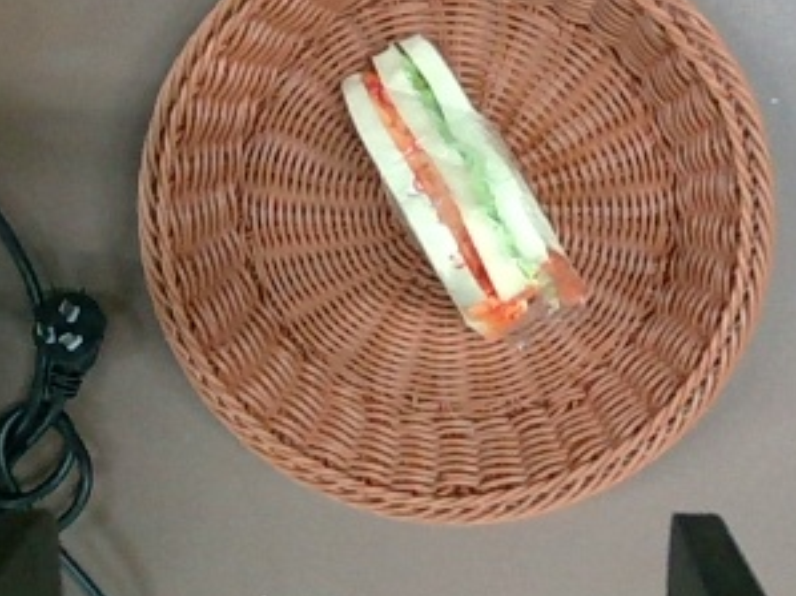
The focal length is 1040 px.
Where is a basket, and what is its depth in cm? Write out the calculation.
Location: (310, 317)
Edge pixels: (143, 235), (769, 187)
Apparent size = √((769 - 143)² + (235 - 187)²) = 628 px
Real size ≈ 29.1 cm
Depth = focal length × real size / apparent size = 1040 × 29.1 / 628 = 48.2 cm
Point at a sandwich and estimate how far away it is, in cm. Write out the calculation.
Location: (480, 224)
Edge pixels: (407, 219), (510, 158)
Apparent size = √((510 - 407)² + (219 - 158)²) = 120 px
Real size ≈ 5.0 cm
Depth = focal length × real size / apparent size = 1040 × 5.0 / 120 = 43.3 cm
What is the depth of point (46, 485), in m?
0.549
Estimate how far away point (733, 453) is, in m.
0.543
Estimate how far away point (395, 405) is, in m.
0.535
